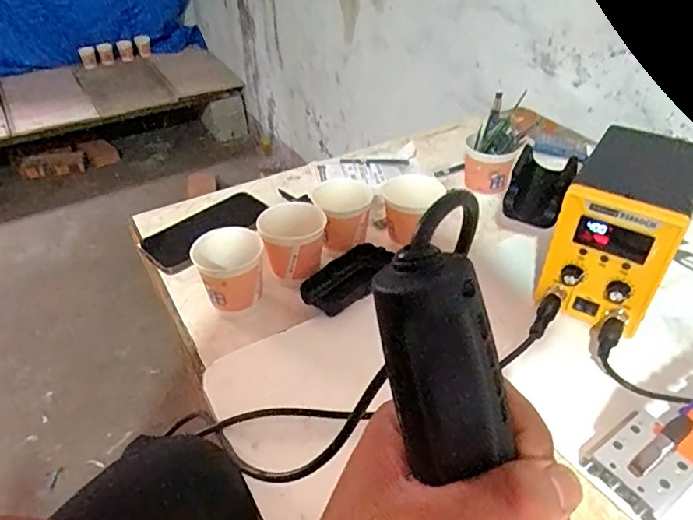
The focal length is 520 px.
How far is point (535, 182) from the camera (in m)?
0.501
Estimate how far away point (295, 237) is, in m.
0.535
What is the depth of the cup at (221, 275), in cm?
53.6
